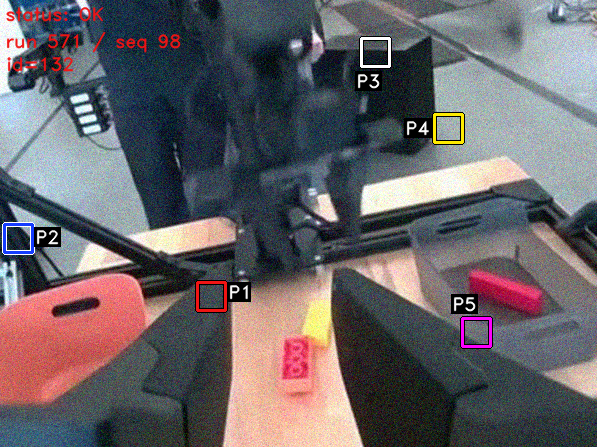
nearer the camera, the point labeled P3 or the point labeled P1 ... The point labeled P1.
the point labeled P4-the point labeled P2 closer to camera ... The point labeled P2.
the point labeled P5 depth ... 19.3 in.
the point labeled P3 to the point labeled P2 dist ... 82.3 in.
